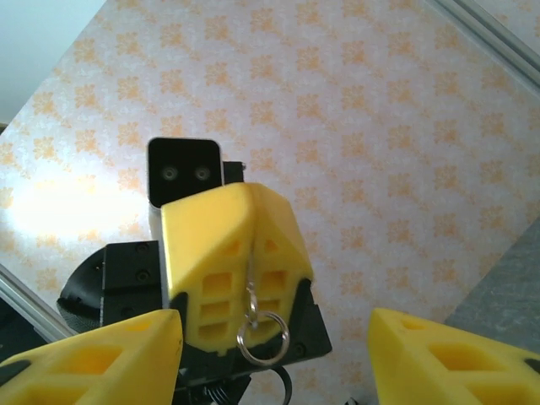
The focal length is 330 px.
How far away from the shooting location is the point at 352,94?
0.668 metres

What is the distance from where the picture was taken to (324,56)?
0.669 meters

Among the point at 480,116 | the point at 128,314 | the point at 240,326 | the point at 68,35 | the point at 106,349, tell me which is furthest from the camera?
the point at 68,35

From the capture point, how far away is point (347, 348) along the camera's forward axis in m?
0.677

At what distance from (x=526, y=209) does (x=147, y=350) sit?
0.795m

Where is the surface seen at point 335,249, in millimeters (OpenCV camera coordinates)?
(126, 101, 675)

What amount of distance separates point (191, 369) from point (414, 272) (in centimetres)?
63.8

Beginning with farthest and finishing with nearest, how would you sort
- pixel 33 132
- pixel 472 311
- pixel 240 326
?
1. pixel 33 132
2. pixel 472 311
3. pixel 240 326

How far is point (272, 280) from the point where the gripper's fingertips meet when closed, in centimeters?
2.2

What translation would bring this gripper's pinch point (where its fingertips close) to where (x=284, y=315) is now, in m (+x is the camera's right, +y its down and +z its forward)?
(0.004, 0.008, 0.029)

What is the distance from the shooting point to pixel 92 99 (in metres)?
0.705

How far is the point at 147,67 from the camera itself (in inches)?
27.37

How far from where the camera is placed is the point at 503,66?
0.650m

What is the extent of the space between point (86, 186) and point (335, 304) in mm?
587

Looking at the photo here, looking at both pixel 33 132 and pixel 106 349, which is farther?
pixel 33 132

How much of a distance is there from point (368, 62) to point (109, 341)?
70.6 cm

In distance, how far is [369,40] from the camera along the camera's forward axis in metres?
0.663

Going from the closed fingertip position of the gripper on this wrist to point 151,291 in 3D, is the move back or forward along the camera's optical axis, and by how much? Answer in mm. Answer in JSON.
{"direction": "forward", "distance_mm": 61}

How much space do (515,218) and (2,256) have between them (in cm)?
109.6

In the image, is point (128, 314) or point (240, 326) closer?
point (240, 326)

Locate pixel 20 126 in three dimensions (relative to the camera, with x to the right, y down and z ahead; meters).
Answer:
(-0.555, -0.160, 0.717)

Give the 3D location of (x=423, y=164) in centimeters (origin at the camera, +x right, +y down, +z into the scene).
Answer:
(30.2, -7.2, 66.4)

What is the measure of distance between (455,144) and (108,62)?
74.4 centimetres

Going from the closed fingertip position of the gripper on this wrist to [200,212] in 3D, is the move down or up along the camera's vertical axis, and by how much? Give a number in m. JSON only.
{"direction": "up", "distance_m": 0.031}

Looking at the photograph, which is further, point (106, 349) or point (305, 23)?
point (305, 23)

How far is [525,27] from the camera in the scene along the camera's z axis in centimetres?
59.8

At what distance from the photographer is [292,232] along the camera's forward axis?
112 millimetres
